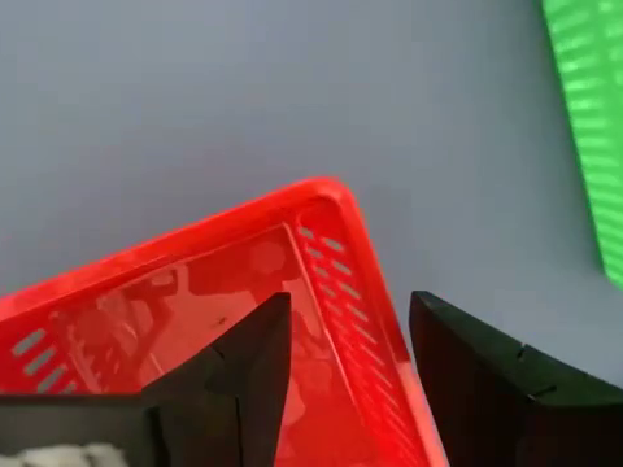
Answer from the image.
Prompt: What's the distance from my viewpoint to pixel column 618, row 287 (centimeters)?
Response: Approximately 19.5 cm.

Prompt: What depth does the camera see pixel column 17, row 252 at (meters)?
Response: Approximately 0.145 m.

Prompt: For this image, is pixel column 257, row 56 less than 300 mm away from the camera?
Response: Yes.

